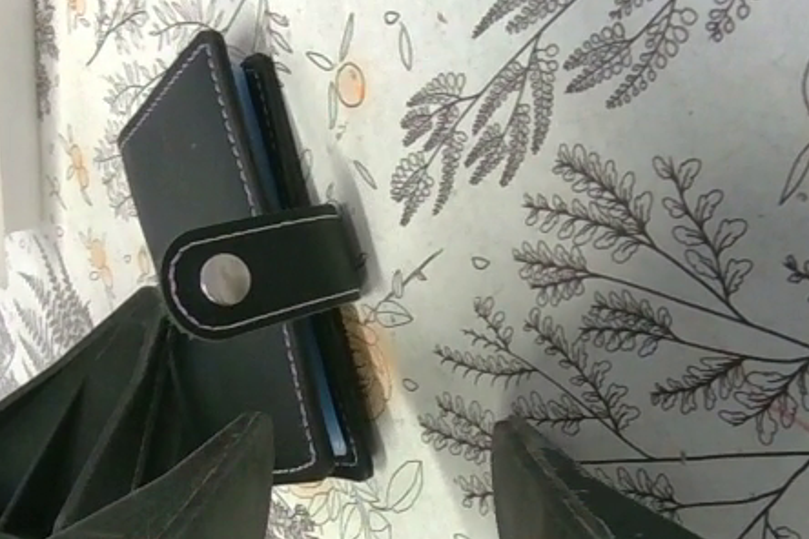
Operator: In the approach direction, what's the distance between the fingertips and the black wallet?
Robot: 3.8 centimetres
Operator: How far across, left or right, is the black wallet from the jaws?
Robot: 2.7 centimetres to the left
